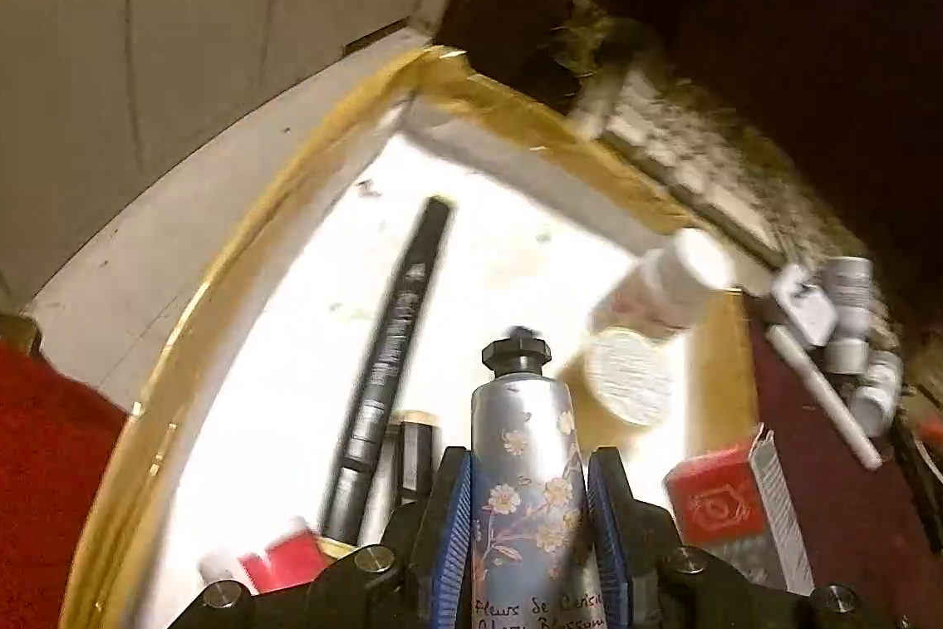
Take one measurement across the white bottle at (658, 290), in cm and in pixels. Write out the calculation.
Physical span ≈ 3.3 cm
Opposite edges: (635, 266), (691, 325)
Span in the image = √((691 - 635)² + (325 - 266)²) = 81 px
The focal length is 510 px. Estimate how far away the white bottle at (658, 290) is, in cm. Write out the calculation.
Distance = focal length · physical span / span in the image = 510 · 3.3 / 81 = 20.8 cm
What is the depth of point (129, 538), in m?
0.10
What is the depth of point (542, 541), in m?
0.11
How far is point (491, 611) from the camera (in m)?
0.10
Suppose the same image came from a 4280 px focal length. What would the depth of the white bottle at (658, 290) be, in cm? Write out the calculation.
Distance = focal length · physical span / span in the image = 4280 · 3.3 / 81 = 174.4 cm
